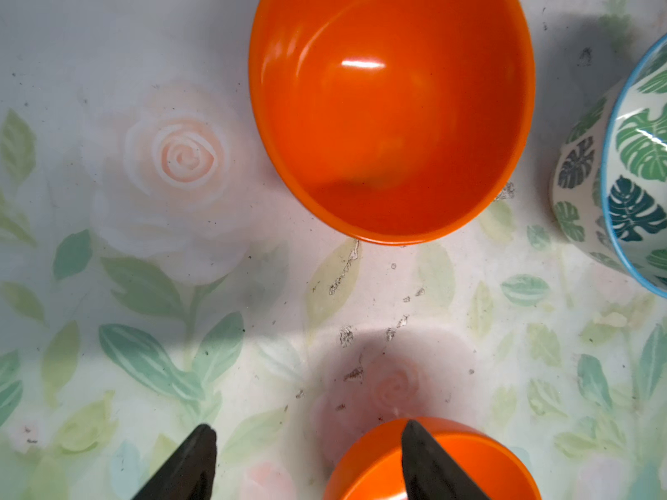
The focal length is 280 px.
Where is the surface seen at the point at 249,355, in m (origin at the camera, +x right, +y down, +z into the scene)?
(-0.049, 0.058, 0.157)

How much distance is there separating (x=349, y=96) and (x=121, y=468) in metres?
0.231

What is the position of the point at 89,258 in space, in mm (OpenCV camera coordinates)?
(-127, 4, 135)

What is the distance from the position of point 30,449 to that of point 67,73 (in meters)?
0.184

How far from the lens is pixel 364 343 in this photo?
17.3 cm

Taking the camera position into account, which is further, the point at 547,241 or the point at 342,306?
the point at 547,241

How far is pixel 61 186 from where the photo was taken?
130 mm

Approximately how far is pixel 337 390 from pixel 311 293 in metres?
0.059

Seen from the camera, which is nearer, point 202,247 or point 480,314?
point 202,247

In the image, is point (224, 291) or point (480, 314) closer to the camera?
point (224, 291)

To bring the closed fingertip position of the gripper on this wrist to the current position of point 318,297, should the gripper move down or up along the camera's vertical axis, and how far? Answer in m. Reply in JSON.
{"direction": "up", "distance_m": 0.028}

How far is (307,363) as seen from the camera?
0.165m

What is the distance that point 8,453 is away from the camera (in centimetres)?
12.9

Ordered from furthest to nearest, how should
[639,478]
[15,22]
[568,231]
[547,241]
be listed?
[639,478] > [547,241] > [568,231] > [15,22]

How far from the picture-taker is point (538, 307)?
202mm

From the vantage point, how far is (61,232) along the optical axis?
13.1cm

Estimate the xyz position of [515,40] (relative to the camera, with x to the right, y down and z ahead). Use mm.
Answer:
(72, -78, 123)

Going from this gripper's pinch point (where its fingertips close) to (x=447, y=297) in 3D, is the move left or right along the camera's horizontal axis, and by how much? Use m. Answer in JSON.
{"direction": "right", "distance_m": 0.080}

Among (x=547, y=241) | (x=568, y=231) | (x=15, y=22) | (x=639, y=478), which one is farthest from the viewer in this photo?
(x=639, y=478)

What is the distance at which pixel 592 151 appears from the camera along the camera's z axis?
0.479 feet

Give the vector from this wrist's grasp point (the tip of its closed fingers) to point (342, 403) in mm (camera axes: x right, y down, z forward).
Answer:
(13, 36, 79)

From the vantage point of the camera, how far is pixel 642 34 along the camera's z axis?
0.675 feet

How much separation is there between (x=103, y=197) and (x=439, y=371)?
0.218 m

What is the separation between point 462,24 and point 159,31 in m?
0.144

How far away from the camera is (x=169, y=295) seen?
0.145m

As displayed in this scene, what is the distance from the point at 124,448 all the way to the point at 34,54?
0.640ft

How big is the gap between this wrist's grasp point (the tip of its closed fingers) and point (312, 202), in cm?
7.2
